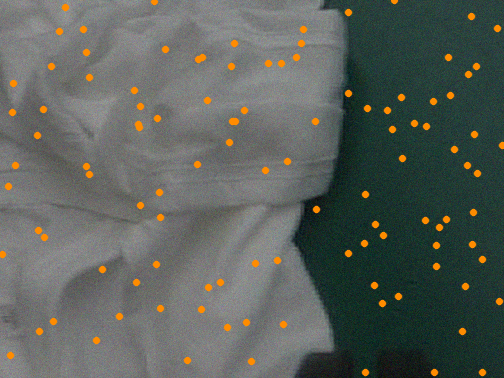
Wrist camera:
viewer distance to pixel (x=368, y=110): 41.2cm
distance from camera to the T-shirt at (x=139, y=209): 42.0cm
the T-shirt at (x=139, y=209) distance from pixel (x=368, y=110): 11.8cm
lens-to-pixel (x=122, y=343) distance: 39.2cm
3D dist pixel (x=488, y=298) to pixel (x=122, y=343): 16.0cm
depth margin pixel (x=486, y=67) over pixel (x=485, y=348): 6.0cm
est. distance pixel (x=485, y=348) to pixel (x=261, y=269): 9.7cm
